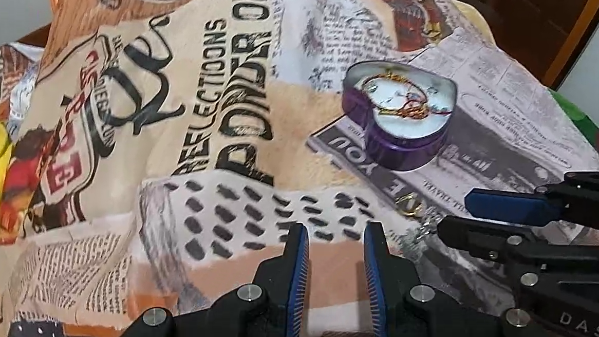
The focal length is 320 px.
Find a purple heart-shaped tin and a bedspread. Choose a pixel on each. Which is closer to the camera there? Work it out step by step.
Purple heart-shaped tin: at (401, 104), depth ≈ 25.7 cm
Bedspread: at (184, 127), depth ≈ 20.8 cm
Depths: 20.8 < 25.7
Answer: bedspread
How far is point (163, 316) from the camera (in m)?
0.064
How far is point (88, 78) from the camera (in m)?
0.291
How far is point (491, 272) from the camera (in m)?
0.180
